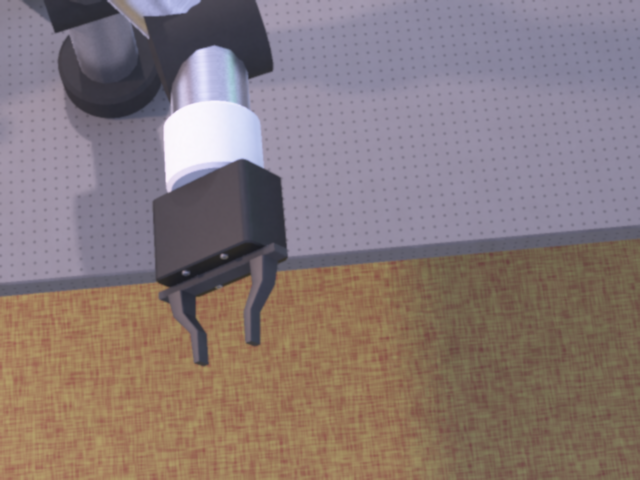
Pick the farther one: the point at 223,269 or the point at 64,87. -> The point at 64,87 is the farther one.
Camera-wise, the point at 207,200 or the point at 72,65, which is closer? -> It's the point at 207,200.
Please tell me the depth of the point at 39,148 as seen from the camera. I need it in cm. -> The point at 39,148 sits about 136 centimeters away.
